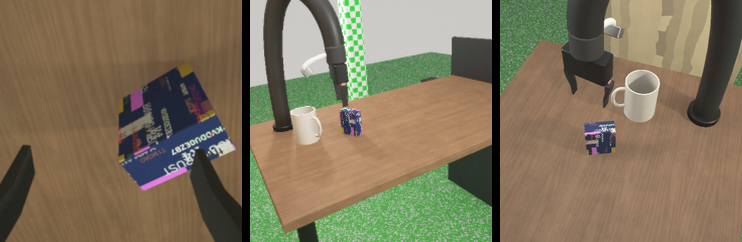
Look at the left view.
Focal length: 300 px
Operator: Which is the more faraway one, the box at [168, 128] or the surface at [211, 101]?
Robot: surface at [211, 101]
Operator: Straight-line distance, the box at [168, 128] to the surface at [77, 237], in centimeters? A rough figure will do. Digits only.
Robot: 26
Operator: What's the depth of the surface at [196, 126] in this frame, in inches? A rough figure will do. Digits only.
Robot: 7
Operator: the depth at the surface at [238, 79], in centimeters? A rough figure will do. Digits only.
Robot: 27
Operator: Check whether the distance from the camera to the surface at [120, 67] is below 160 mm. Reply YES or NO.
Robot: NO
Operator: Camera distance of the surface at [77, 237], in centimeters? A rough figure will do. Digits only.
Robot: 39
